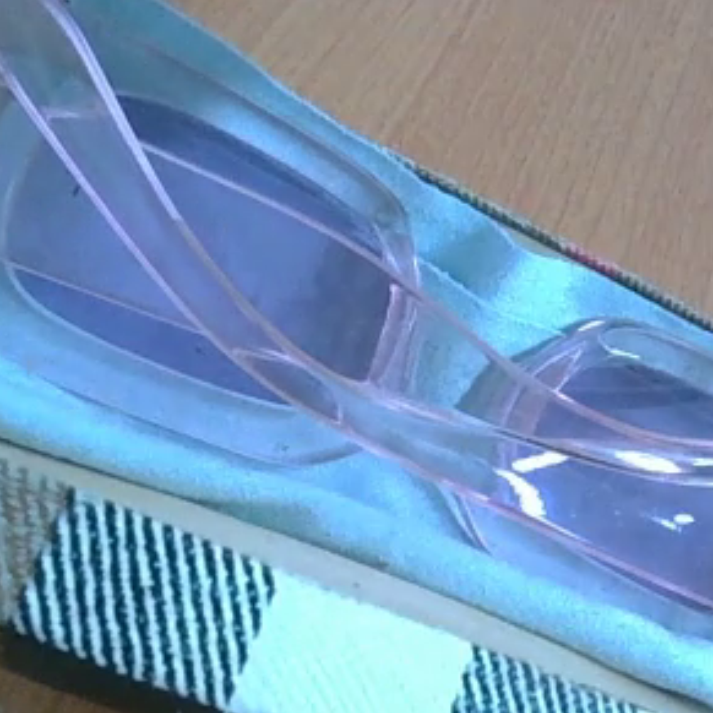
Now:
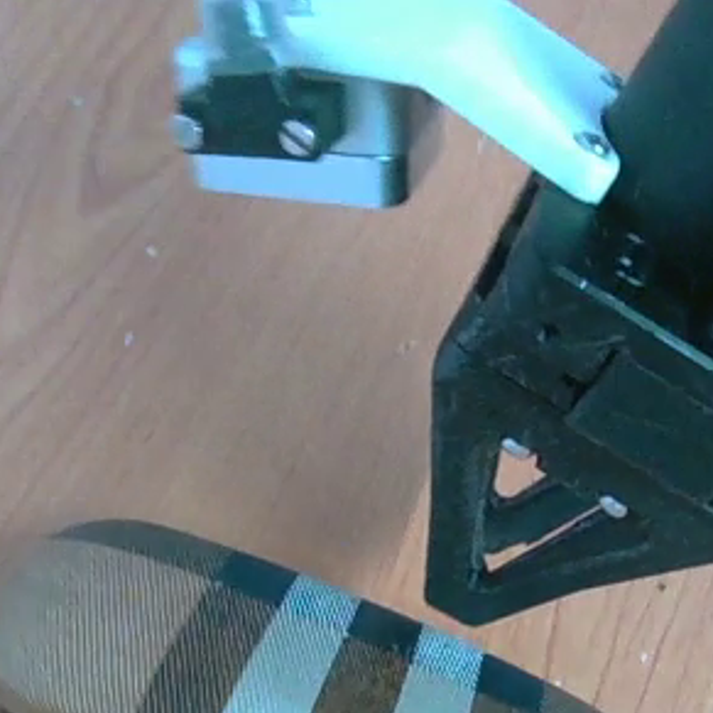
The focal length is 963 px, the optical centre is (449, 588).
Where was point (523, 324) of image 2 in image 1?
moved
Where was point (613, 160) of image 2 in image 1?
out of view
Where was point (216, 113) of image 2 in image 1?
moved
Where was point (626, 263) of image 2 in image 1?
out of view
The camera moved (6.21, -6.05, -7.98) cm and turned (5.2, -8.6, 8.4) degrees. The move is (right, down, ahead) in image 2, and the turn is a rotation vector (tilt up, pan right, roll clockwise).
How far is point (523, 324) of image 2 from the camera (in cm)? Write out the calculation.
In image 1: it moved, so can't triangulate
Estimated depth: about 14.1 cm
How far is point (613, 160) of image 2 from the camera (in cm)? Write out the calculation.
In image 1: out of view, so can't triangulate
Estimated depth: about 15.1 cm
